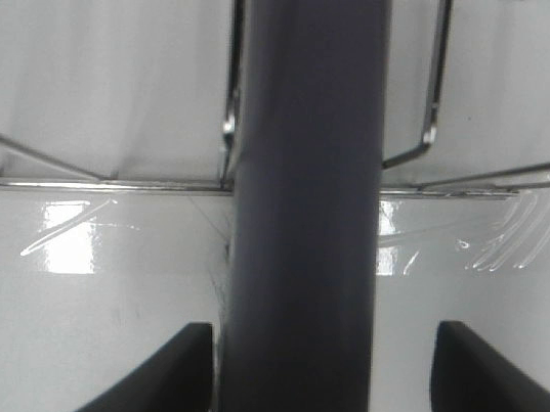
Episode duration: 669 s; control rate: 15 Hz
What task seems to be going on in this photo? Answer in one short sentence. A gripper seems to be handling a long dark object above a pale surface near a wire rack.
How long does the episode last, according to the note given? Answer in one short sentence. The episode lasts 669 seconds.
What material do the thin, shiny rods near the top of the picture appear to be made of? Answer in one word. Metal
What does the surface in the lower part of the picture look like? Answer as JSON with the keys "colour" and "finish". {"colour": "light grey", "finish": "shiny"}
Q: lateral offset of the point at (303, 184) from the end effector's fingertips. left by 0.4 centimetres
